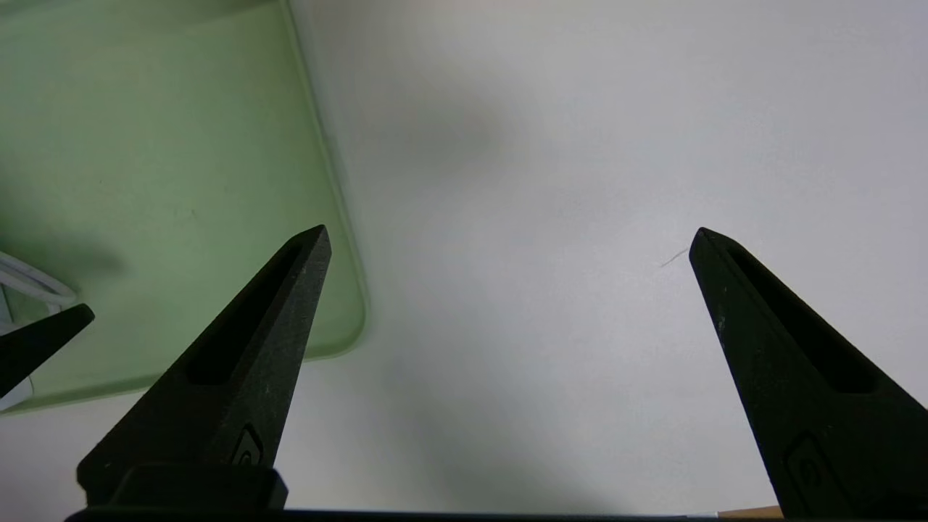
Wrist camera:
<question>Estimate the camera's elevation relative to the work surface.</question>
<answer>11.9 inches</answer>
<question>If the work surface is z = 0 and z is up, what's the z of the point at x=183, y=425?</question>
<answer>9.6 inches</answer>
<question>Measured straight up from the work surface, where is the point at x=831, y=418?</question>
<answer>9.3 inches</answer>
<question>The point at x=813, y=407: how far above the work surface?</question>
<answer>9.2 inches</answer>
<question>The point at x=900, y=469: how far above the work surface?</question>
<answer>9.6 inches</answer>
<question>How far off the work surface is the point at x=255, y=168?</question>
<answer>0.0 inches</answer>
